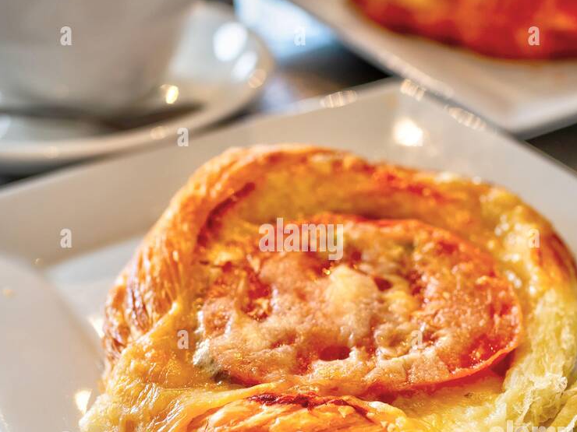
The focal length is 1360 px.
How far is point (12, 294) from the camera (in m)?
0.40
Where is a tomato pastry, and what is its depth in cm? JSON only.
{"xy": [341, 331], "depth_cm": 36.1}
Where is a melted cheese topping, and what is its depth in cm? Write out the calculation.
Position in the image: (359, 310)
Edges: (203, 318), (517, 303)
Size in pixels = √((517 - 203)² + (318 - 303)²) = 314 px
Real size ≈ 8.5 cm
Distance = focal length × real size / size in pixels = 1360 × 8.5 / 314 = 36.8 cm
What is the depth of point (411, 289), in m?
0.38
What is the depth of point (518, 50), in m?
0.55
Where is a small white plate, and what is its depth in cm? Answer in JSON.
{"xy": [190, 72], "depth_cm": 53.9}
